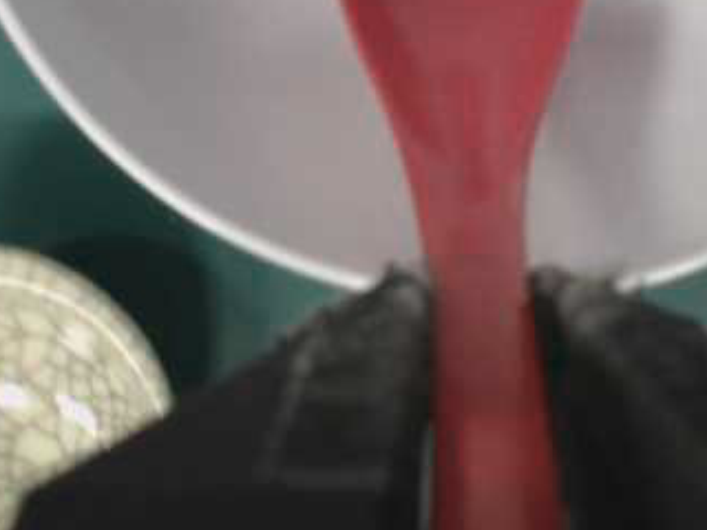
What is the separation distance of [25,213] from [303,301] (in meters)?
0.057

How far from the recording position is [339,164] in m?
0.219

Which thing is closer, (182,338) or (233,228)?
(233,228)

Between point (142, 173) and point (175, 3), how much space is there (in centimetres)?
3.3

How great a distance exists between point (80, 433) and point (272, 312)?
4.6 cm

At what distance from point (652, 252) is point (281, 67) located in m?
0.066

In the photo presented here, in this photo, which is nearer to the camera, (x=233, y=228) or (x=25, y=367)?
(x=233, y=228)

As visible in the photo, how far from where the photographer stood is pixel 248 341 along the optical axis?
286mm

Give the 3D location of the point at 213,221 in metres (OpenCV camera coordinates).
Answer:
(-0.020, -0.006, 0.204)

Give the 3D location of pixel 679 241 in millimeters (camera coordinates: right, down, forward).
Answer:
(47, -3, 205)

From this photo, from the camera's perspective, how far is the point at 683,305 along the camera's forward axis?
27.5 cm

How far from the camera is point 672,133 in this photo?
0.728 feet

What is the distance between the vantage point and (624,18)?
0.238 meters

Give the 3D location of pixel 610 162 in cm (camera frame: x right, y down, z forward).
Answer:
(4.0, -1.6, 22.2)

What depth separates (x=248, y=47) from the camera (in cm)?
22.7

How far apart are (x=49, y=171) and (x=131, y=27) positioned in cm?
7.1

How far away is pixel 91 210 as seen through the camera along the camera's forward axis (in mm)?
281

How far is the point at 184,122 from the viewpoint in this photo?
212 mm

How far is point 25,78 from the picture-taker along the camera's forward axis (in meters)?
0.274

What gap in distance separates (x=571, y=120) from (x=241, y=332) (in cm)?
8.8
